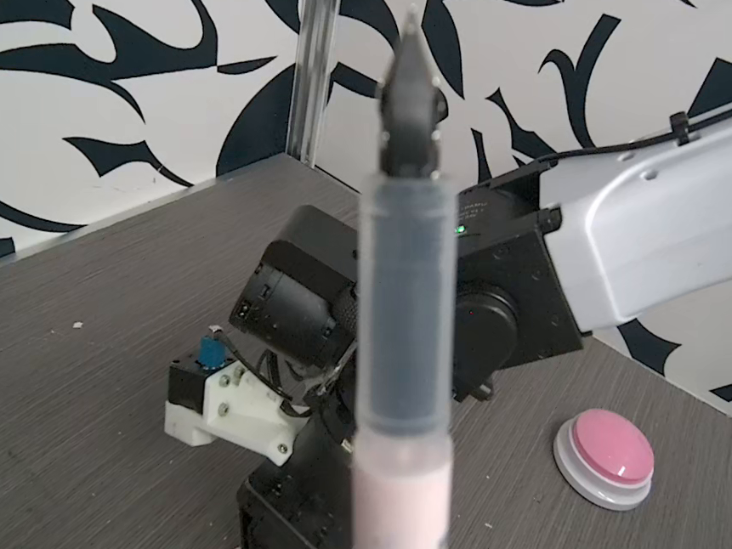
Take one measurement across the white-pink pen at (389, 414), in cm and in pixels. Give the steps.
Physical span ≈ 1.0 cm
Endpoints: (355, 414), (449, 416)
Apparent span = √((449 - 355)² + (416 - 414)²) = 94 px
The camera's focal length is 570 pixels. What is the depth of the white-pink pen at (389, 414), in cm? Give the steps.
Distance = focal length × physical span / apparent span = 570 × 1.0 / 94 = 6.1 cm
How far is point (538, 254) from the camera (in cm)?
22.1
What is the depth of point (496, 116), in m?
0.702
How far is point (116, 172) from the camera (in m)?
0.646
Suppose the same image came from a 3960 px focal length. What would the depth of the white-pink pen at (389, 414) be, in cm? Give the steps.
Distance = focal length × physical span / apparent span = 3960 × 1.0 / 94 = 42.1 cm
